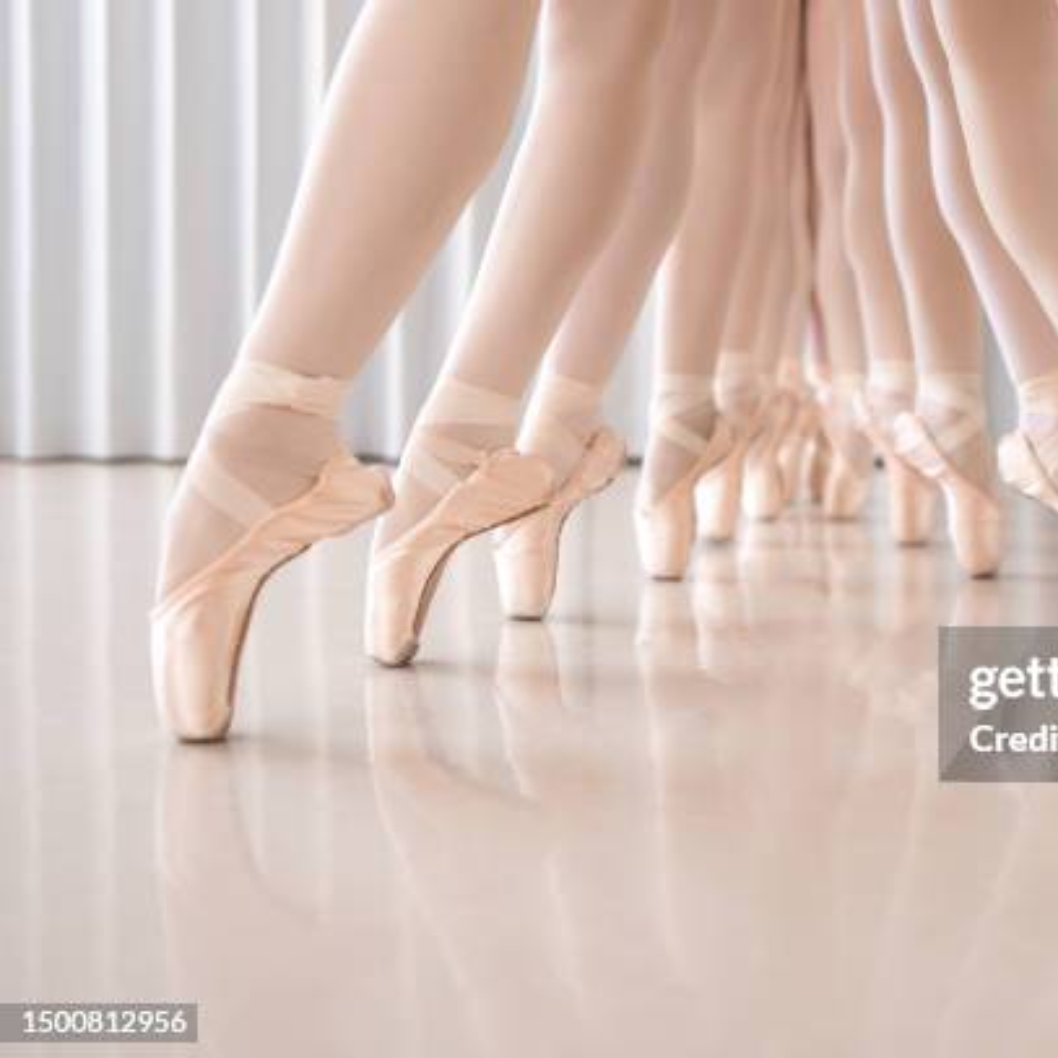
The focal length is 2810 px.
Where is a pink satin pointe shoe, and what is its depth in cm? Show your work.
Location: (253, 557)
Endpoints: (172, 731), (326, 380)
Span in pixels = sqrt((326 - 172)^2 + (731 - 380)^2) = 383 px
Actual span: about 23.0 cm
Distance from the camera = focal length * actual span / span in pixels = 2810 * 23.0 / 383 = 168.7 cm
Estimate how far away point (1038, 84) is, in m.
2.152
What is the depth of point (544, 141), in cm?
210.4
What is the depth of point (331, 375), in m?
1.722
